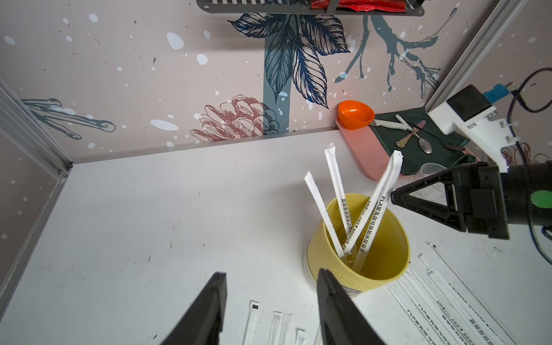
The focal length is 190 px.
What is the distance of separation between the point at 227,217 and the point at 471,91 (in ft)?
1.39

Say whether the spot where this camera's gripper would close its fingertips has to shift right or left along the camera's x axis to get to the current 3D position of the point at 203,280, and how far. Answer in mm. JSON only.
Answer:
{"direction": "left", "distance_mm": 124}

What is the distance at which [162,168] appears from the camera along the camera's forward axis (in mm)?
497

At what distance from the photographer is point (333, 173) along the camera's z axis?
0.890ft

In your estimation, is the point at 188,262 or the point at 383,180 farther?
the point at 188,262

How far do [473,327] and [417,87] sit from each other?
67.9cm

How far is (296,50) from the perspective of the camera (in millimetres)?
504

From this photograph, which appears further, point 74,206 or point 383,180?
point 74,206

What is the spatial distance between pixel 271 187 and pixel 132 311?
1.093 ft

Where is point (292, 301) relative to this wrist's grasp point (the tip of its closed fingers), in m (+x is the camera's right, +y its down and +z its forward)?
(0.035, 0.167, 0.243)

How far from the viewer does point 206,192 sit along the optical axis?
0.46m

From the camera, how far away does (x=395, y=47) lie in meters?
0.58

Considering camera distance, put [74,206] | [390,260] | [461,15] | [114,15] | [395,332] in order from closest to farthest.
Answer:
[390,260] < [395,332] < [114,15] < [74,206] < [461,15]

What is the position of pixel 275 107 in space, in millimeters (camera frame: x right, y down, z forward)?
(9, -176, 596)

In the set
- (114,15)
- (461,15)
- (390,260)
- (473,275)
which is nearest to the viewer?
(390,260)

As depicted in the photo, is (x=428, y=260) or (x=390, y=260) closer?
(x=390, y=260)

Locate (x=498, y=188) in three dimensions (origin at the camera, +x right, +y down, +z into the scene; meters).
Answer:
(0.207, 0.017, 0.177)

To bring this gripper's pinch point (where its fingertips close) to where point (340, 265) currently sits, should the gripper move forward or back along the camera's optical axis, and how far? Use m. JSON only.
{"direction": "forward", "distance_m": 0.139}

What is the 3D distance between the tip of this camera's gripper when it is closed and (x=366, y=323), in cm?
4.4

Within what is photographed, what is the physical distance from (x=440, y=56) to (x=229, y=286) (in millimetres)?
891

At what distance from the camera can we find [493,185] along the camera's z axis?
17.9cm

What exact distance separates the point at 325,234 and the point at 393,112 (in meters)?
0.66

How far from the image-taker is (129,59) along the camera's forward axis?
0.41 meters

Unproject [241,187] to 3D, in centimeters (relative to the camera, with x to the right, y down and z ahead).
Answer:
(-7.6, 4.4, 47.8)

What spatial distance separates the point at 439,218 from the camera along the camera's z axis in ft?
0.75

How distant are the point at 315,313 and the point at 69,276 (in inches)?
16.95

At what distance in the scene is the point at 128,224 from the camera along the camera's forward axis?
0.40m
